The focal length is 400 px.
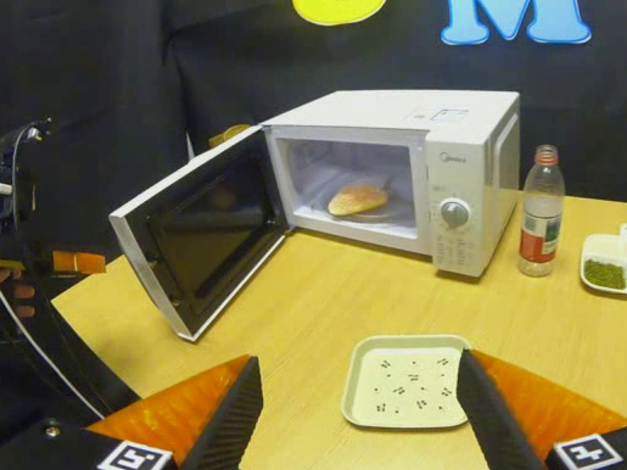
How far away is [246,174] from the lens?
661 millimetres

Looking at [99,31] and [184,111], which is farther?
[184,111]

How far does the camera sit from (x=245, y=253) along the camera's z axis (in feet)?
2.216

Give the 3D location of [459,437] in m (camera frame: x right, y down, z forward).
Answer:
(0.144, 0.246, 0.337)

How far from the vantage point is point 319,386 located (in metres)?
0.452

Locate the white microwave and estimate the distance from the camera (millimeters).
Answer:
(468,156), 441 millimeters

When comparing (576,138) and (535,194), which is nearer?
(535,194)

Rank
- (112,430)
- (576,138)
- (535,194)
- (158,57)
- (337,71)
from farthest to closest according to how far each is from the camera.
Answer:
1. (158,57)
2. (337,71)
3. (576,138)
4. (535,194)
5. (112,430)

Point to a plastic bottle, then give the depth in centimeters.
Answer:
[542,211], 46.5 centimeters

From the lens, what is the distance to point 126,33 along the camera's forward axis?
1008mm

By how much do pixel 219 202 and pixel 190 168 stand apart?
0.280 feet

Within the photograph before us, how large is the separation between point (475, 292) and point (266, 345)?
0.315 meters

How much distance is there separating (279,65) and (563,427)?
1067mm

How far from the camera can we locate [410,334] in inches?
19.57

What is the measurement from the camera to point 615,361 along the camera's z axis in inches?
13.47

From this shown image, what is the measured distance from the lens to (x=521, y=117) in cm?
69.3

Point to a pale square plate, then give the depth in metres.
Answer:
[407, 381], 0.423 metres

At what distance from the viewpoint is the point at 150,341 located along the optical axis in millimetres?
589

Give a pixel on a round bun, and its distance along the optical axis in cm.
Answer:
(358, 199), 72.8 cm

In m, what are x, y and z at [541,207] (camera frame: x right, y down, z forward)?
(0.308, -0.037, 0.464)

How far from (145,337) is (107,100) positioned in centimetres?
92.4
